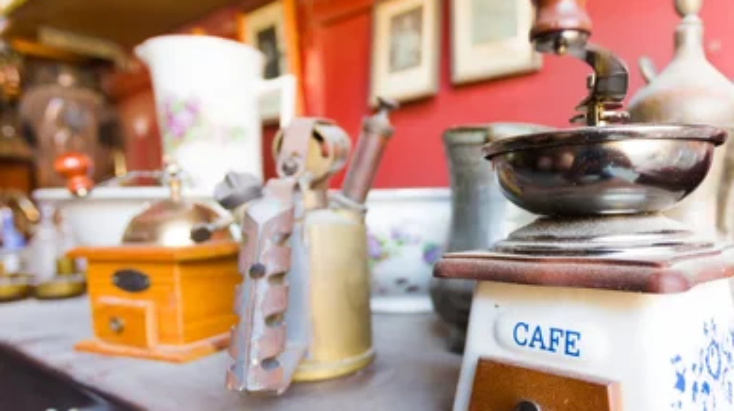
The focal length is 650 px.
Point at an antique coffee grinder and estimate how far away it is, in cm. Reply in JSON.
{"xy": [606, 304], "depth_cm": 23.2}
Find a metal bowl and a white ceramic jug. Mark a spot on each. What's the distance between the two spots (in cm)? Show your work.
Metal bowl: at (604, 168), depth ≈ 23.6 cm
White ceramic jug: at (212, 104), depth ≈ 60.3 cm
Offset in the image plane ≈ 29.6 cm
Depth offset = 60.3 - 23.6 = 36.7 cm
Total distance = √(offset in the image plane² + depth offset²) = √(29.6² + 36.7²) = 47.1 cm
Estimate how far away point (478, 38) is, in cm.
64.3
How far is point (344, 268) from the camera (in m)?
0.38
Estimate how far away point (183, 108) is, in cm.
59.6
